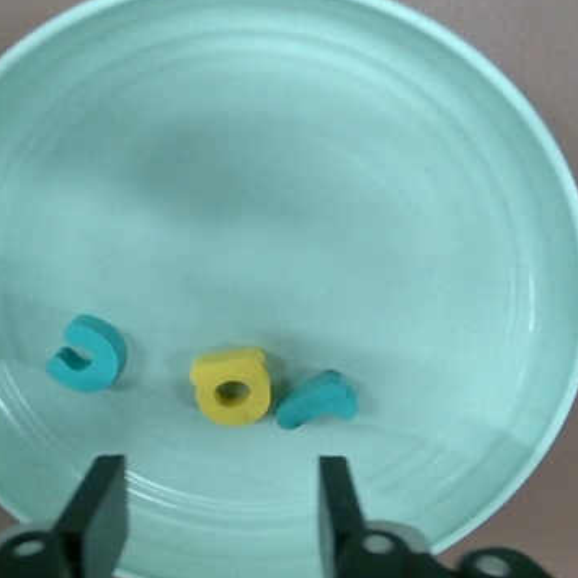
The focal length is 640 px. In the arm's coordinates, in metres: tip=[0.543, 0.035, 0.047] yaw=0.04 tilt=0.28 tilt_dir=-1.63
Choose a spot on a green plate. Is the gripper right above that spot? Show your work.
Green plate: at (255, 144)
Where the gripper would land: (231, 386)
Gap right in the picture ≈ 0.009 m
Gap up in the picture ≈ 0.080 m
Picture right, in the arm's axes = (cos(yaw), sin(yaw)) = (cos(0.04), sin(0.04)) = (0.999, 0.040)
Picture up, in the arm's axes = (-sin(yaw), cos(yaw)) = (-0.040, 0.999)
Move = gap right × picture right + gap up × picture up = 0.009 × (0.999, 0.040) + 0.080 × (-0.040, 0.999) = (0.006, 0.080) m
New position = tip + move = (0.543, 0.035) + (0.006, 0.080) = (0.549, 0.115) m
Length of the move = √(0.006² + 0.080²) = 0.080 m
Lined up (within 0.02 m)? 0.080 ≥ 0.02, so no
